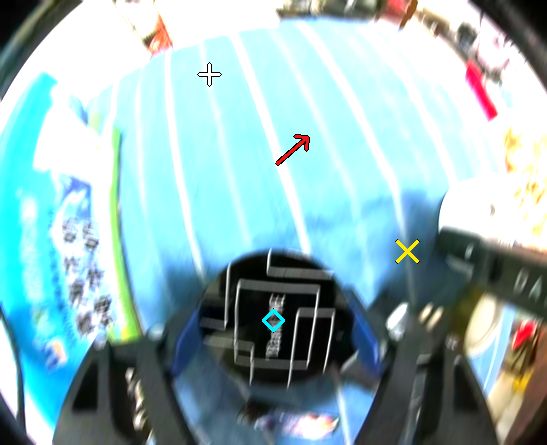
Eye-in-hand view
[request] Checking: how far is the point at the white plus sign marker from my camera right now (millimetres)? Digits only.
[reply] 128
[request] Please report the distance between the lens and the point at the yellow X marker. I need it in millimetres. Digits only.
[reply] 118
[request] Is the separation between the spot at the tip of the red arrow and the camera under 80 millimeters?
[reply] no
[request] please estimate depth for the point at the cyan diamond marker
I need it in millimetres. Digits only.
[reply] 94
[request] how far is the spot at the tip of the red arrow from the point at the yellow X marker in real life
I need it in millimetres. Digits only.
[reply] 99
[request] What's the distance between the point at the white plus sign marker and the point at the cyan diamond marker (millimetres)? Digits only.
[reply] 182
